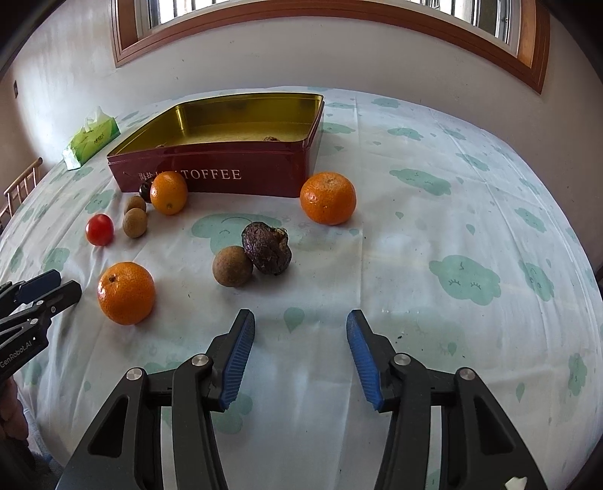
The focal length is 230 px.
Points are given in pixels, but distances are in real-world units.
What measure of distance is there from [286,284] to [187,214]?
0.111m

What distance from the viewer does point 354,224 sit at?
6.82 inches

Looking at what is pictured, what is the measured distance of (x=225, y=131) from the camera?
0.290 meters

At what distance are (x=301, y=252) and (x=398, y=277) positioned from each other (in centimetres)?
6.8

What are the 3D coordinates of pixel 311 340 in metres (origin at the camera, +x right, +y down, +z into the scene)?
(0.006, 0.046, 0.121)

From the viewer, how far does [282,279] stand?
0.473ft

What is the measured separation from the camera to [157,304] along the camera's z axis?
0.430 feet

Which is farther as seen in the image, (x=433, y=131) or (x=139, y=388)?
(x=433, y=131)

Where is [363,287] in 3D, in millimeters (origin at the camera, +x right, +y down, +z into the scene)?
(40, 20, 141)

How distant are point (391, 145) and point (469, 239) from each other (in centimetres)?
16.7

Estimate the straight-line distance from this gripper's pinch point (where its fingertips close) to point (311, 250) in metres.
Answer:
0.050

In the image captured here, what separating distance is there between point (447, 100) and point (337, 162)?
0.575 m

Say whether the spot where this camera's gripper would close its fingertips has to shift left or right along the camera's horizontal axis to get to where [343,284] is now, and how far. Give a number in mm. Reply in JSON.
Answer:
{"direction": "right", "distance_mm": 26}

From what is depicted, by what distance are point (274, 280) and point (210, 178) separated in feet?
0.374

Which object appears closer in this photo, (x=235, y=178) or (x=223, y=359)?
(x=223, y=359)

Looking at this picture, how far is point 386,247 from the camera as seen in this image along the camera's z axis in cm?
16.0

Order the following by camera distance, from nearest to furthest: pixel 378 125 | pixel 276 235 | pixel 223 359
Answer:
pixel 223 359
pixel 276 235
pixel 378 125

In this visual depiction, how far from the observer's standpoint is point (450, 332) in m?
0.119

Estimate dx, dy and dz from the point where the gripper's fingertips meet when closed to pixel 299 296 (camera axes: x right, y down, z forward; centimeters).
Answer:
(-0.2, -1.3, 0.8)

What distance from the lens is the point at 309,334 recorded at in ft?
0.403

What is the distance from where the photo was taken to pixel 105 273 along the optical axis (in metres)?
0.109

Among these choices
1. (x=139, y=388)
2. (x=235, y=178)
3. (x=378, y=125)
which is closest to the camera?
(x=139, y=388)

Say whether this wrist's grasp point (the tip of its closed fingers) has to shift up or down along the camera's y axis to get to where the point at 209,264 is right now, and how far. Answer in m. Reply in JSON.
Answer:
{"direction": "up", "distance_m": 0.031}

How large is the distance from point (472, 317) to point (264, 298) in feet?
0.467

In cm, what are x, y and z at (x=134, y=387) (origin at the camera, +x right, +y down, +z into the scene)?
(-5.6, 4.5, 5.4)

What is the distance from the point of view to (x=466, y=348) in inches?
4.39

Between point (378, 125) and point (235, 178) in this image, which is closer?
point (235, 178)
